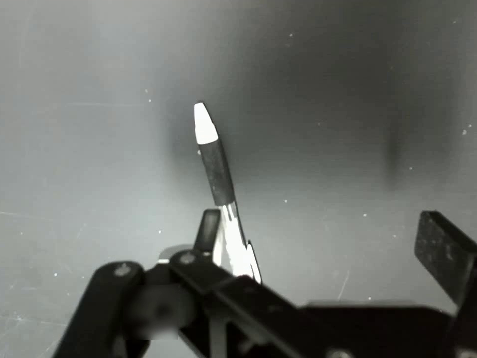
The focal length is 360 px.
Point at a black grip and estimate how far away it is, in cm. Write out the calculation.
Location: (212, 152)
Opposite edges: (210, 143), (225, 204)
Size in pixels = √((225 - 210)² + (204 - 143)²) = 63 px
Real size ≈ 3.5 cm
Depth = focal length × real size / size in pixels = 360 × 3.5 / 63 = 20.0 cm
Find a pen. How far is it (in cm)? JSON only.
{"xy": [239, 249], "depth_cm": 21.2}
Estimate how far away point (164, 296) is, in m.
0.112
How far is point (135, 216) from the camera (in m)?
0.204
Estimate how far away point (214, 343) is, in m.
0.099
